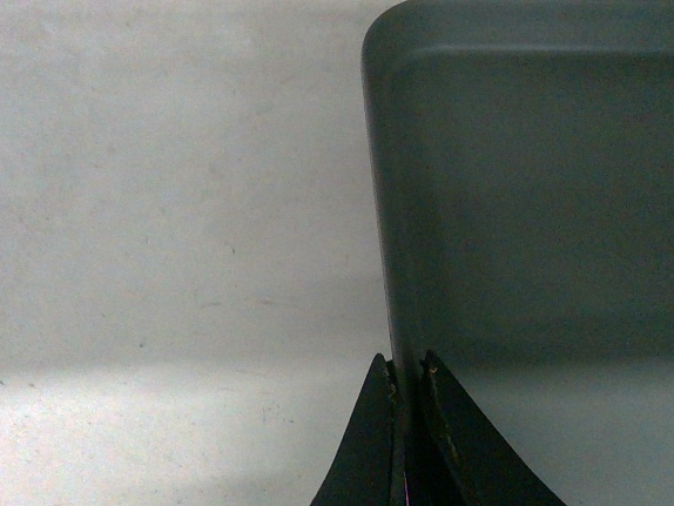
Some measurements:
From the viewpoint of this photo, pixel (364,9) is 23.0 cm away.
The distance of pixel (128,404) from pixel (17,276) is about 5.6 cm.
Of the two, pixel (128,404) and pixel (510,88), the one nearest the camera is pixel (128,404).
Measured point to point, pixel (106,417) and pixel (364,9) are 20.5 cm apart.
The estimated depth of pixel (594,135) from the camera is 14.9 cm.
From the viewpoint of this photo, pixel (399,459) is 7.0 cm away.
